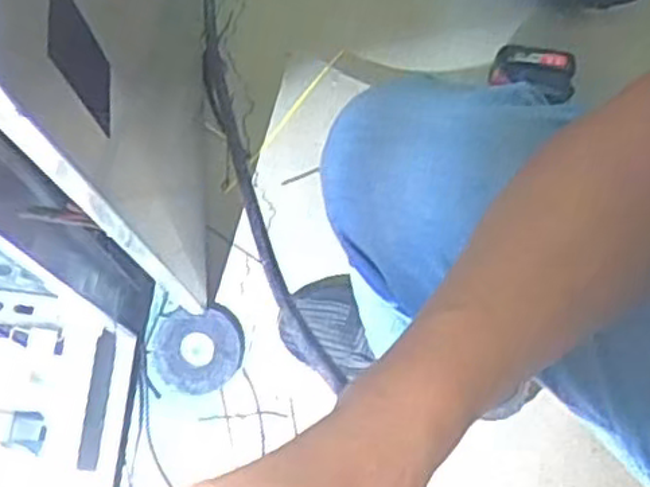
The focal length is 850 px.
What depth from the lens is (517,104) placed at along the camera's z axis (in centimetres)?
49.1

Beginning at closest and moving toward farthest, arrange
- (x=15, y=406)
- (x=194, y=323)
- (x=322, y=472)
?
(x=322, y=472) < (x=15, y=406) < (x=194, y=323)

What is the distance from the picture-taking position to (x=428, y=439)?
0.312 meters

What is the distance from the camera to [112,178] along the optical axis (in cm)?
101.8

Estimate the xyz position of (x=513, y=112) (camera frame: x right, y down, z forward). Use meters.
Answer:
(0.106, -0.074, 0.484)

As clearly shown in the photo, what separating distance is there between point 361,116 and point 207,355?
52.8cm

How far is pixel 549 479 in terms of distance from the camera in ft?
3.184

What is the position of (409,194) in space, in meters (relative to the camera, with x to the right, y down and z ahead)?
(0.046, -0.027, 0.463)

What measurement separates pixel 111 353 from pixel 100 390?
0.166 feet

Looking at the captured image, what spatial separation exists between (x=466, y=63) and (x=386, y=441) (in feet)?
3.093

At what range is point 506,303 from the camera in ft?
1.140

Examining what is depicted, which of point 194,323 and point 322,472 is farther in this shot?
point 194,323

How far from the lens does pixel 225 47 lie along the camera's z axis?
3.581 feet

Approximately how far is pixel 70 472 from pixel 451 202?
64.9cm

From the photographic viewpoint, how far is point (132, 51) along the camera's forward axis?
1095mm

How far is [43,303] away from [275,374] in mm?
273

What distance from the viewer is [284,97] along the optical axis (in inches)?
42.25

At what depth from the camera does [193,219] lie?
3.319 feet

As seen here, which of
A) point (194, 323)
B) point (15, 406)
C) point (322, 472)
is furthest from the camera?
point (194, 323)

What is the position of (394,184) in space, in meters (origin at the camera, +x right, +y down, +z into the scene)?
(0.038, -0.032, 0.465)

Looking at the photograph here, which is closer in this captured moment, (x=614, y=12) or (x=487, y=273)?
(x=487, y=273)

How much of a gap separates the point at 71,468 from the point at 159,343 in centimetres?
16.6

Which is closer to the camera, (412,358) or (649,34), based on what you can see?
(412,358)
